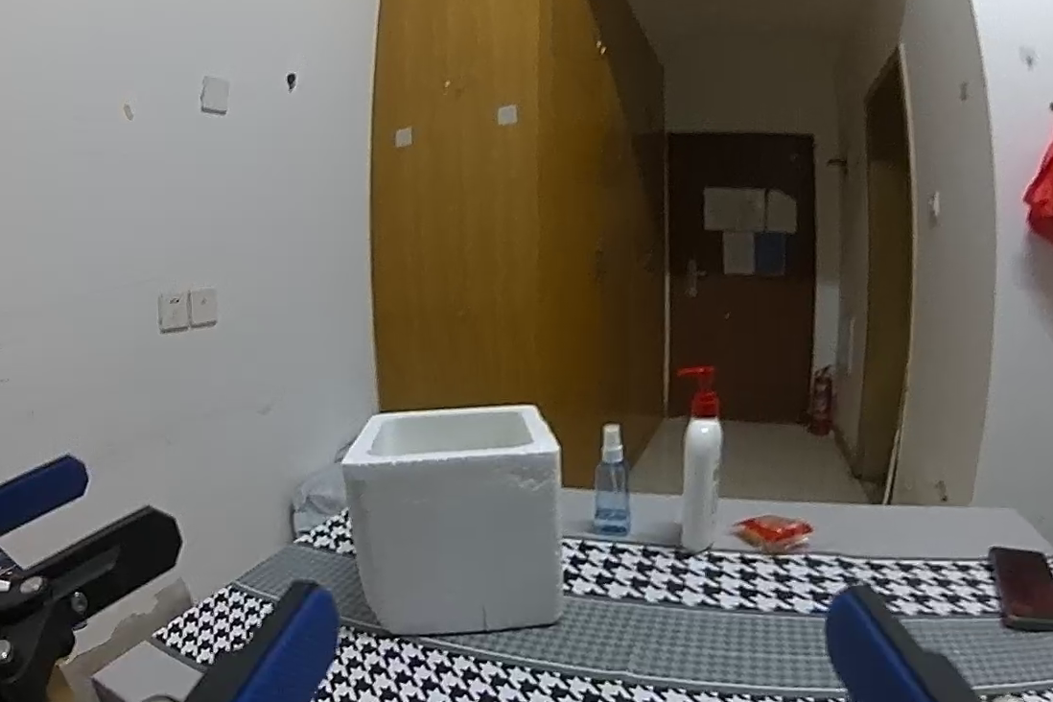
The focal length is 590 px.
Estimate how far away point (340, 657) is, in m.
0.436
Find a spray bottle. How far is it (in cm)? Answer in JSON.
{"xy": [610, 480], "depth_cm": 67.4}
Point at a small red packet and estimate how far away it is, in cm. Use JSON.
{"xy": [774, 529], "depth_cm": 62.4}
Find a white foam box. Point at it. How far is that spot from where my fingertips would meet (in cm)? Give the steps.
Where the fingertips would meet: pixel (586, 578), depth ≈ 12.9 cm
White foam box: pixel (455, 519), depth ≈ 45.8 cm
Ahead = object depth − fingertip depth = 45.8 − 12.9 = 32.9 cm
Right of the fingertips ≈ -10.2 cm
Down from the fingertips ≈ 4.5 cm
Distance = √(ahead² + right² + down²) = √(32.9² + (-10.2)² + 4.5²) = 34.7 cm
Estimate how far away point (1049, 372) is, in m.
1.203
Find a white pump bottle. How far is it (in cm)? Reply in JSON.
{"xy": [701, 464], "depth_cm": 60.8}
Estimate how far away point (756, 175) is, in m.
3.736
